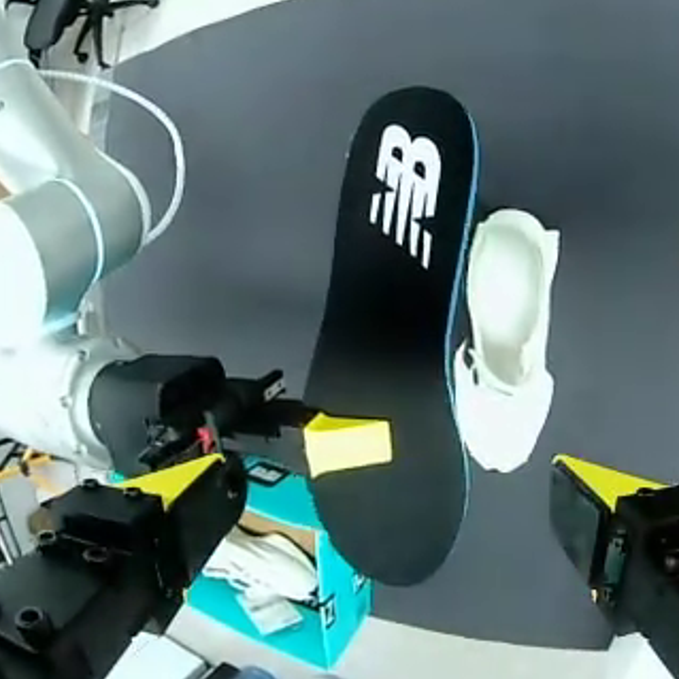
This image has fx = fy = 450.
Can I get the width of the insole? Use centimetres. 6.5
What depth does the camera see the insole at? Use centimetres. 19.9
